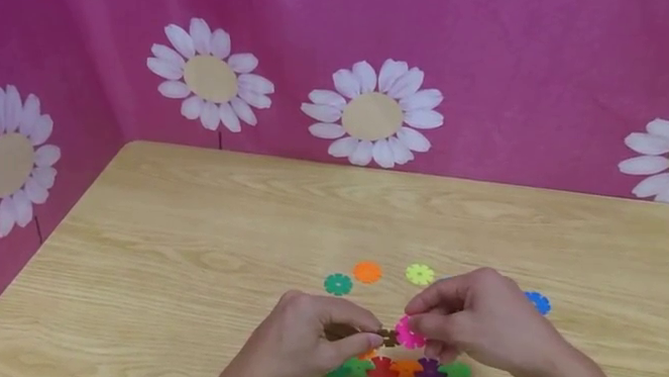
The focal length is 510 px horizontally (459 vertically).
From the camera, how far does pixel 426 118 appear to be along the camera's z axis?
2.230 ft

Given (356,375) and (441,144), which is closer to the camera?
(356,375)

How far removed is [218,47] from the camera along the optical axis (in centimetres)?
64.6

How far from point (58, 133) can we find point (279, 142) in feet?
0.989

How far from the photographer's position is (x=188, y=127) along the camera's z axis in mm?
758

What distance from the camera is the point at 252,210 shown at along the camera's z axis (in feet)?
2.241

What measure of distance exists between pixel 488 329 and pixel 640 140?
1.362ft

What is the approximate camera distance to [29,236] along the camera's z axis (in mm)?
575

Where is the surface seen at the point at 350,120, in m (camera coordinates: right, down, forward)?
(0.020, -0.102, 0.690)

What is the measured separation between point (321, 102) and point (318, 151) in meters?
0.104

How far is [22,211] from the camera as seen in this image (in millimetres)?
543

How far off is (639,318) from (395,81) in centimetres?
39.4

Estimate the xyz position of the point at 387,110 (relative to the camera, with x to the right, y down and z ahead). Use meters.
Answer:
(0.068, -0.113, 0.676)

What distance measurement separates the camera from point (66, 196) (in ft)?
2.098

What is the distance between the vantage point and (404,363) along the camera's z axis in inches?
19.71

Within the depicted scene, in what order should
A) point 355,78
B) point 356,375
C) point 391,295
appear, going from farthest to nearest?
1. point 355,78
2. point 391,295
3. point 356,375

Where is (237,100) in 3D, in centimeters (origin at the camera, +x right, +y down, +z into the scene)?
(-13.7, -13.8, 70.3)

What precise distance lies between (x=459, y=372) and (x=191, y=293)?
0.982 feet

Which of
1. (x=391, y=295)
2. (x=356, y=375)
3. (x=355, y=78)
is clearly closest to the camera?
(x=356, y=375)

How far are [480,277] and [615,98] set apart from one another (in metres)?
0.357

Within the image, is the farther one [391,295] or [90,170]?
[90,170]

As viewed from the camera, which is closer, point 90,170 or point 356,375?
point 356,375

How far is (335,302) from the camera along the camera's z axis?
437 millimetres
